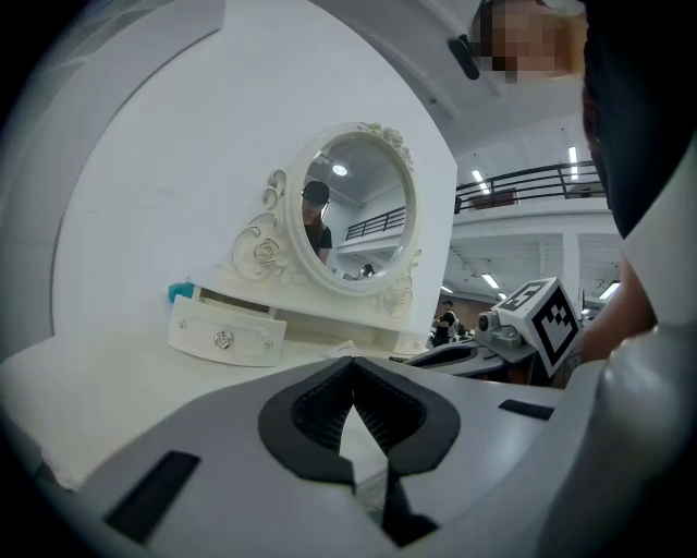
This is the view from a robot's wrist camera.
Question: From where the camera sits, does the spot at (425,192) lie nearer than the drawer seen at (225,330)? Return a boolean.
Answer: False

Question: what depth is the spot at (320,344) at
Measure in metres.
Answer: About 0.407 metres.

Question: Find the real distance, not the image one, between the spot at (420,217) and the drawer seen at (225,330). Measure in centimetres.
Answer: About 76.3 centimetres.

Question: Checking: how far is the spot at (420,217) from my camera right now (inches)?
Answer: About 26.5 inches.

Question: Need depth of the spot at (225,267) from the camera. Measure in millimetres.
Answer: About 353 millimetres.

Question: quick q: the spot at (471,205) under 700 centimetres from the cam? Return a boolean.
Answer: True

